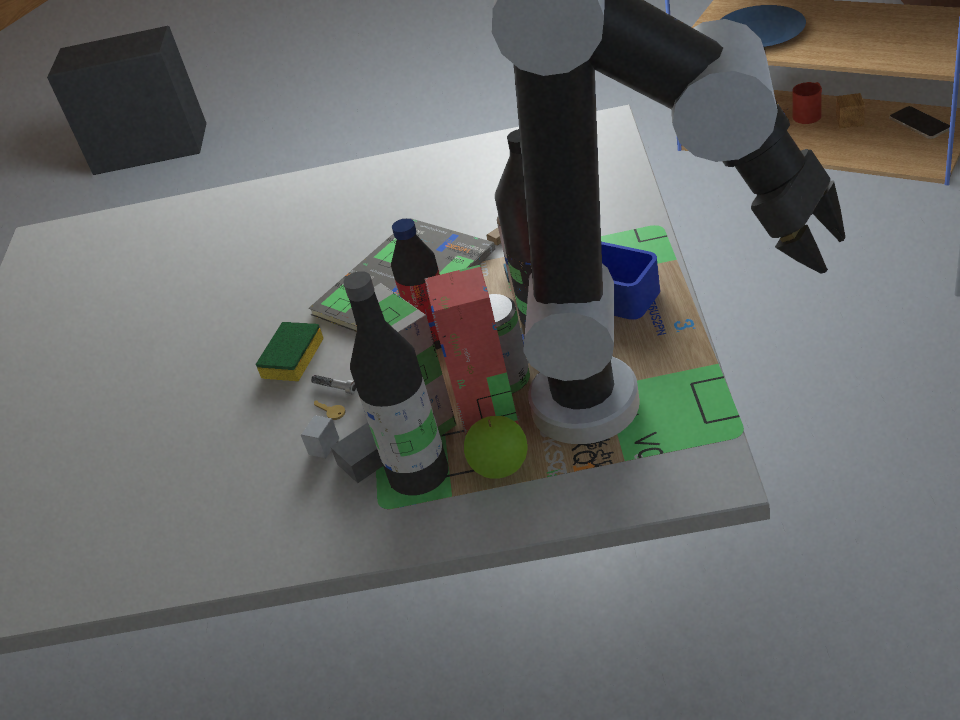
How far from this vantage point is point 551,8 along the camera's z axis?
105.4 cm

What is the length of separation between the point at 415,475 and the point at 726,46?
594 millimetres

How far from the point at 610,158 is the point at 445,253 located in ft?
1.113

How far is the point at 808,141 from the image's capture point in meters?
2.926

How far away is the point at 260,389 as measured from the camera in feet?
5.276

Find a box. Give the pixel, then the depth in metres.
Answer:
(470,345), 1.341 metres

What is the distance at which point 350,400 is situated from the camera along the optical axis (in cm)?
155.6

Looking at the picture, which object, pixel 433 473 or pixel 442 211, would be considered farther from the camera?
pixel 442 211

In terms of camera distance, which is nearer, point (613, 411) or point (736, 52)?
point (736, 52)

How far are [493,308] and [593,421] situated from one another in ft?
0.624

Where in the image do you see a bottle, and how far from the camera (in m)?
(393, 396), 1.298 m

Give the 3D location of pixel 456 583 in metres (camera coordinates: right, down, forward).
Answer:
(-0.042, 0.403, 2.102)

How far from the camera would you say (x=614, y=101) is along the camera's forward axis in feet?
10.740

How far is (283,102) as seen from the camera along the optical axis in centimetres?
364.4

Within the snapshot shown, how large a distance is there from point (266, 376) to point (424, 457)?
350mm

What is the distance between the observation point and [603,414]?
55.04 inches

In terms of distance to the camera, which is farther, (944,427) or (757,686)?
(944,427)

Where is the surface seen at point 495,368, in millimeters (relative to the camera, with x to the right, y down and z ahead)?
(18, 10, 1369)

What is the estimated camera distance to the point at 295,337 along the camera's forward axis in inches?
64.35
